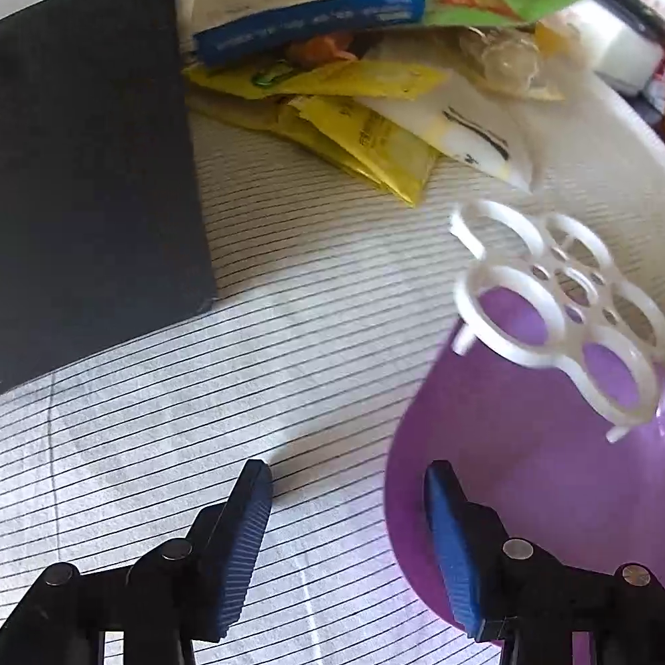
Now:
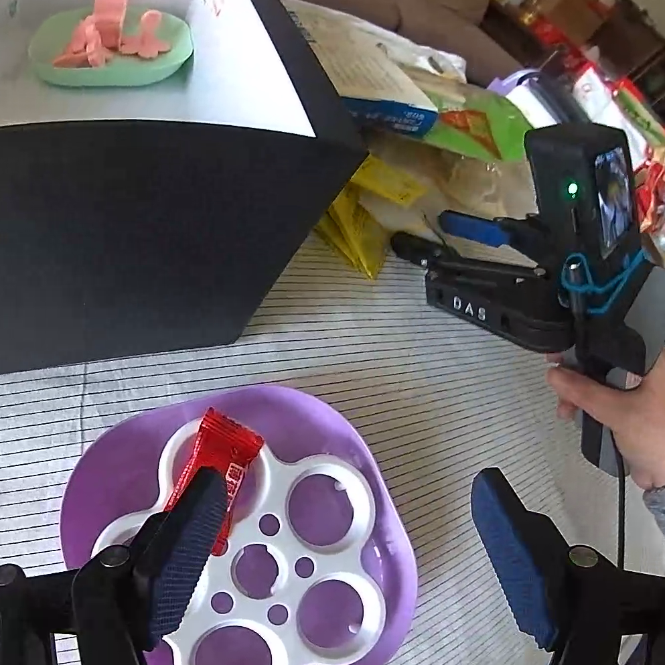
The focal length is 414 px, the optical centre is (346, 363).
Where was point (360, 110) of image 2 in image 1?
[326, 11]
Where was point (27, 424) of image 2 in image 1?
[2, 451]
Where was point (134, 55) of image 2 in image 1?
hidden
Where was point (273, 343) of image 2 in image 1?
[268, 297]
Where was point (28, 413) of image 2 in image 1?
[2, 439]
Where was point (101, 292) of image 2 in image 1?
out of view
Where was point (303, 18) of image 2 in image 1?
out of view
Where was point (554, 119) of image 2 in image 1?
out of view
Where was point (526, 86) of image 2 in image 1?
out of view
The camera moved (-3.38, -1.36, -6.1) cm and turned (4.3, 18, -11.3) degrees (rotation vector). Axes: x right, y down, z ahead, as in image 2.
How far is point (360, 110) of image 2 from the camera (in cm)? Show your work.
In image 1: (326, 11)
Lens distortion: too large to triangulate
Depth by eye ≈ 22.6 cm
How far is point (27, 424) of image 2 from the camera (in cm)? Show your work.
In image 1: (2, 451)
Lens distortion: too large to triangulate
Depth by eye ≈ 12.4 cm
